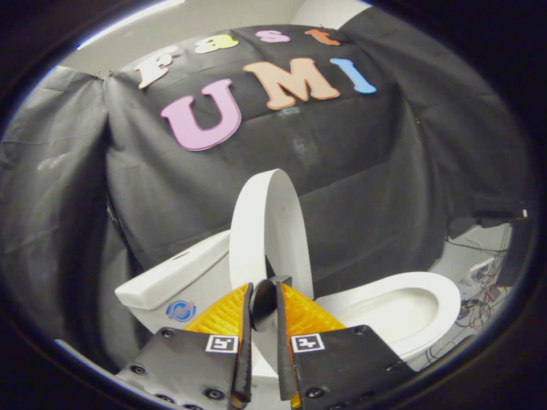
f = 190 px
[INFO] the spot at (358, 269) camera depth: 68.4cm
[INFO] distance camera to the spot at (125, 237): 52.1cm
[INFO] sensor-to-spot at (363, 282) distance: 69.0cm
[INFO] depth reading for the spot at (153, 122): 56.0cm
